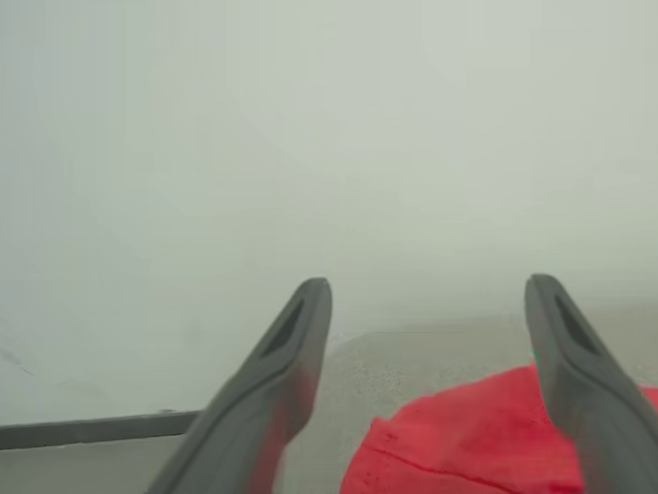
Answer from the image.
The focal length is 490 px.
How far is pixel (604, 134) from me, looking through this camera in inches?
From where the picture was taken, pixel (604, 134) is about 25.1 inches away.
Given pixel (24, 117) and pixel (78, 389), return the one closer to the camera.
Measured from the camera, the closer of pixel (24, 117) and pixel (78, 389) is pixel (24, 117).
distance from camera to pixel (82, 99) in inches?
Looking through the camera, pixel (82, 99) is about 25.8 inches away.
How far is pixel (171, 73) from me, looking through this camera in inches?
Looking through the camera, pixel (171, 73) is about 25.1 inches away.
